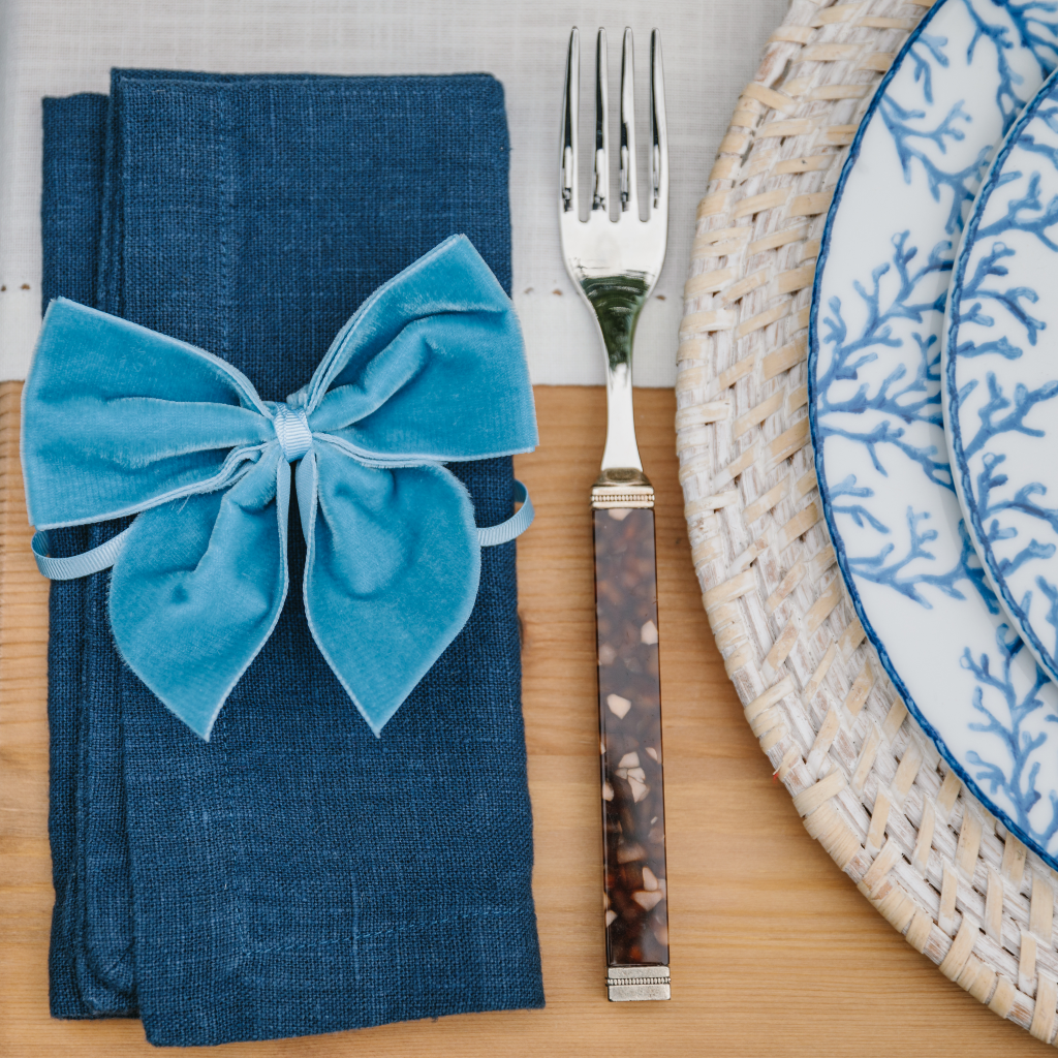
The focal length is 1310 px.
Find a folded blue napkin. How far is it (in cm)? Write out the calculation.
Pixel: (287, 759)
Edges: (265, 79), (294, 1033)
Apparent span = √((294 − 265)² + (1033 − 79)²) = 954 px
Actual span ≈ 21.6 cm
Distance from the camera = focal length × actual span ÷ apparent span = 1310 × 21.6 ÷ 954 = 29.7 cm
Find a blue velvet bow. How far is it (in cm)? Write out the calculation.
Pixel: (238, 481)
Edges: (35, 540), (534, 431)
Apparent span = √((534 − 35)² + (540 − 431)²) = 511 px
Actual span ≈ 11.0 cm
Distance from the camera = focal length × actual span ÷ apparent span = 1310 × 11.0 ÷ 511 = 28.2 cm
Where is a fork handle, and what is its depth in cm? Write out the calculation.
Pixel: (630, 742)
Edges: (618, 484), (640, 996)
Apparent span = √((640 − 618)² + (996 − 484)²) = 512 px
Actual span ≈ 11.8 cm
Distance from the camera = focal length × actual span ÷ apparent span = 1310 × 11.8 ÷ 512 = 30.2 cm
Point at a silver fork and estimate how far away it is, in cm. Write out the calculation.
Pixel: (625, 532)
Edges: (603, 36), (641, 999)
Apparent span = √((641 − 603)² + (999 − 36)²) = 964 px
Actual span ≈ 22.5 cm
Distance from the camera = focal length × actual span ÷ apparent span = 1310 × 22.5 ÷ 964 = 30.6 cm
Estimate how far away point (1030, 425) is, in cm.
28.8
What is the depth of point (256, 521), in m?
0.285
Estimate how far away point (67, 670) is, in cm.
30.1
